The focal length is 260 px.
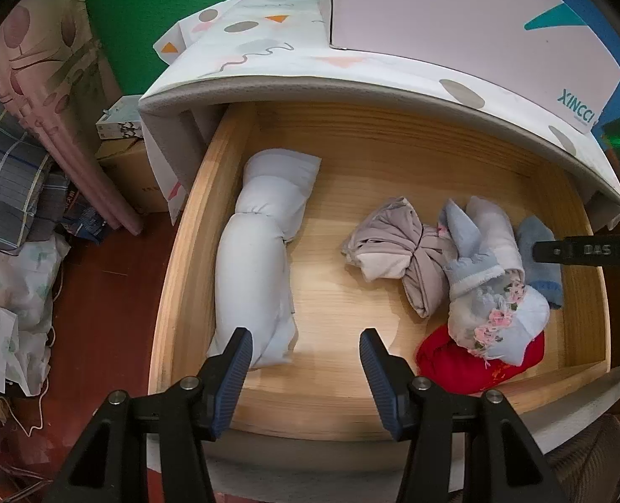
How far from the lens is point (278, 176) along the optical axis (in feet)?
0.633

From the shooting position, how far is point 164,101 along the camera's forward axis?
0.122 meters

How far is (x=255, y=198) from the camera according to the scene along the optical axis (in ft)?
0.592

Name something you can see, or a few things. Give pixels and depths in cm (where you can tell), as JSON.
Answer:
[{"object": "patterned white tabletop", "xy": [266, 58], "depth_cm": 12.5}, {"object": "blue underwear", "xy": [538, 267]}, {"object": "pale box", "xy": [456, 25]}, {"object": "white roll", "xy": [258, 260], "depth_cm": 16.8}]

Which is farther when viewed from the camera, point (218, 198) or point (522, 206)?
point (522, 206)

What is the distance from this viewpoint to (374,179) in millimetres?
261

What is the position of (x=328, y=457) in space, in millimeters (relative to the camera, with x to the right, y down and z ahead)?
(8, 89, 86)

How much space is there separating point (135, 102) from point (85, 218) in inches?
13.64

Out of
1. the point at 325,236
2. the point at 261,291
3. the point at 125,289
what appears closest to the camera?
the point at 261,291

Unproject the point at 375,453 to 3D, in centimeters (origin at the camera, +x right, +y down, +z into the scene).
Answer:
(3.1, 9.1, 8.8)

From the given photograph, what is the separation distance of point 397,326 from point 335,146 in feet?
0.664

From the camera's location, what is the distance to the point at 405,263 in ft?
0.594

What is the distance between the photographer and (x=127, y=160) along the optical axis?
0.425 m

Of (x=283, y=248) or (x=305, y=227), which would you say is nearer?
(x=283, y=248)

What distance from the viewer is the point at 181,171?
7.47 inches

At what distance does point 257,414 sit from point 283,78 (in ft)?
0.580

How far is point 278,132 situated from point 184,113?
14.7 centimetres

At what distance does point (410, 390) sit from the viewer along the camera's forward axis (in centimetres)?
7.0
